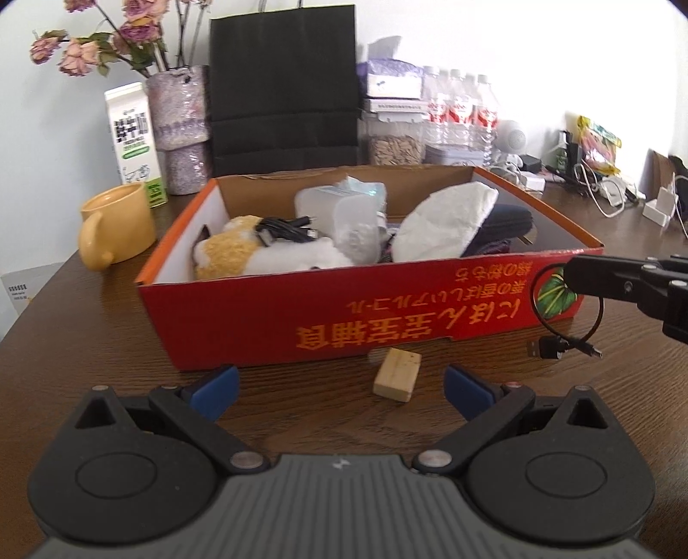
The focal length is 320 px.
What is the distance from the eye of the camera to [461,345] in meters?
0.21

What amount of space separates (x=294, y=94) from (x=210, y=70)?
15.7 centimetres

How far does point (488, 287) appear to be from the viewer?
18.6 cm

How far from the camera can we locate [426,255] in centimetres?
22.4

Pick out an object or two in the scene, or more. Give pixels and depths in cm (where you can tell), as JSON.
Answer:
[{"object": "white cloth", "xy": [442, 224], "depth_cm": 23.5}, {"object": "dark case", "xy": [507, 224], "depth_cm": 22.4}, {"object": "plush toy", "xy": [241, 258], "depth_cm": 21.3}, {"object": "table", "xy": [107, 344], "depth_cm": 21.4}, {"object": "red cardboard box", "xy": [386, 318], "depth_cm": 18.7}, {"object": "clear container", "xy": [344, 215]}]

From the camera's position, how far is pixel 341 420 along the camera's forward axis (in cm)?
16.8

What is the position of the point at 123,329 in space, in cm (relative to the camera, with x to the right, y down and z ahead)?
(-18.9, 3.7, 22.9)

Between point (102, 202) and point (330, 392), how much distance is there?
15.47 inches

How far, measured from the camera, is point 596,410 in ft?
0.21

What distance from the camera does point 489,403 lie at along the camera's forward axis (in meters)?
0.09

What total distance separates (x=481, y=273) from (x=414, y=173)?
23.0 cm

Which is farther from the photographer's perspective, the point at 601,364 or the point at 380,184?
the point at 380,184

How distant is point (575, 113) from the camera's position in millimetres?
593

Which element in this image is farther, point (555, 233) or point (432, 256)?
point (555, 233)

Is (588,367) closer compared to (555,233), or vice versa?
(588,367)

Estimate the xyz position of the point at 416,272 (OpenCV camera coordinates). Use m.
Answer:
(0.040, -0.008, 0.170)

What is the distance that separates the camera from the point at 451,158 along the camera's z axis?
525mm

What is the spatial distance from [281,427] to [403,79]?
0.52 m
